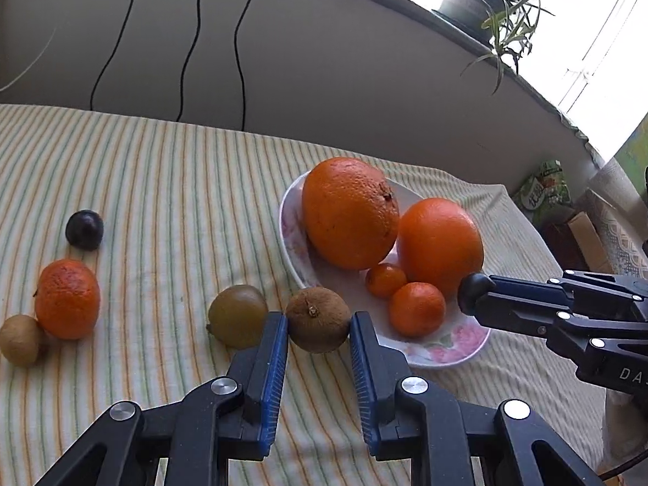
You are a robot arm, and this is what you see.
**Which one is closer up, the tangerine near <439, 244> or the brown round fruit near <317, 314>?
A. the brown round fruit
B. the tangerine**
A.

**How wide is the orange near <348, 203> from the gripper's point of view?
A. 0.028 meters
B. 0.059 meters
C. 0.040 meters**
B.

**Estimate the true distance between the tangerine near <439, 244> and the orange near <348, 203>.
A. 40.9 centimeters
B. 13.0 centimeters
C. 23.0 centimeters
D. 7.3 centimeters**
D.

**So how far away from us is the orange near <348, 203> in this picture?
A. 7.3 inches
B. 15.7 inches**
A.

